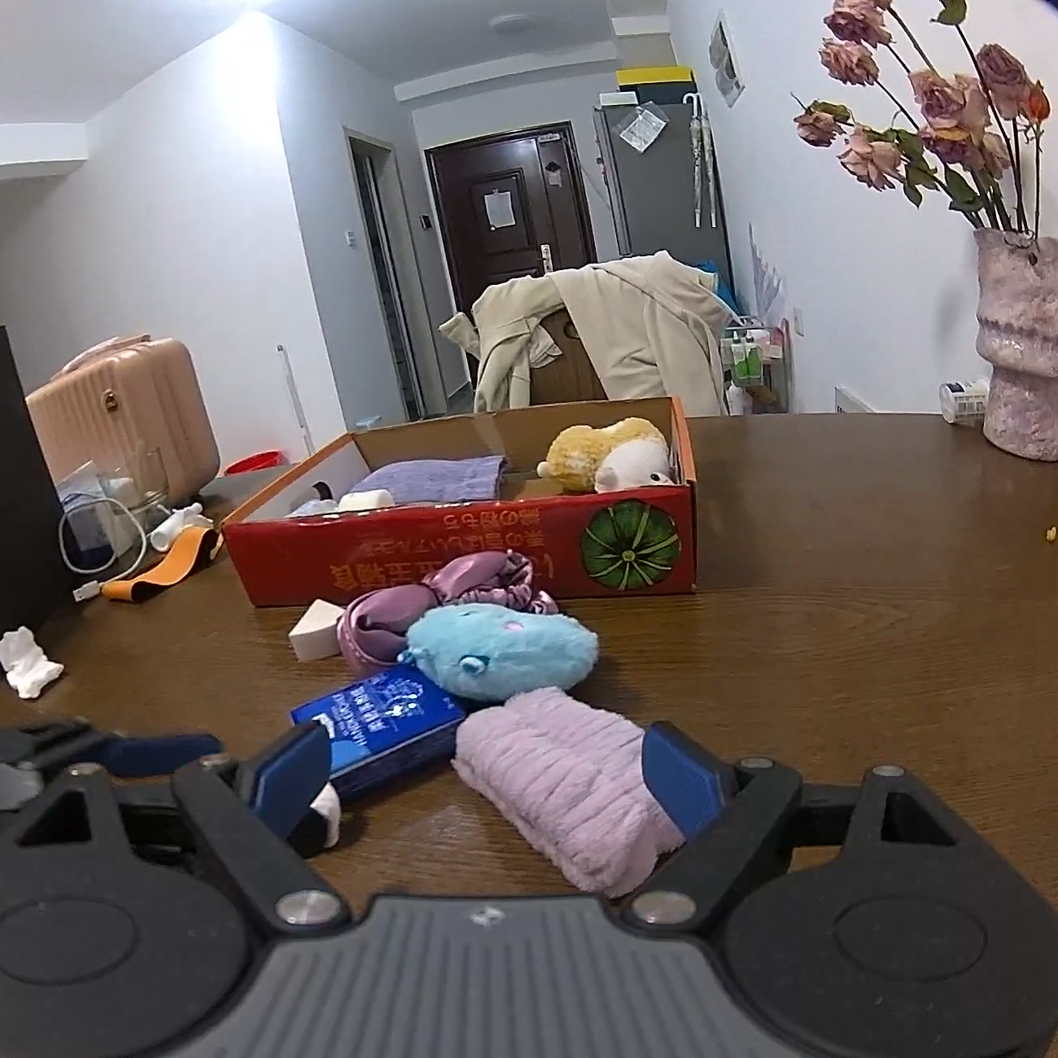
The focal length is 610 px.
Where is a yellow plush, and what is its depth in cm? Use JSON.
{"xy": [597, 452], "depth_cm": 48.5}
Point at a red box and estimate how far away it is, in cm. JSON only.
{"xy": [469, 542], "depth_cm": 37.0}
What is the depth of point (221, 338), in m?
2.78
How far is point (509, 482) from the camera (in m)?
0.57
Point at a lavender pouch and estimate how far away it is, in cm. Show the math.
Pixel: (435, 477)
Edges: (355, 486), (501, 478)
Apparent size = √((501 - 355)² + (486 - 478)²) = 146 px
Physical size ≈ 13.6 cm
Depth = focal length · physical size / apparent size = 610 · 13.6 / 146 = 56.8 cm
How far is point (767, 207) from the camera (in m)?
1.64
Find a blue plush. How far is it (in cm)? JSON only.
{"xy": [504, 652], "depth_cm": 25.9}
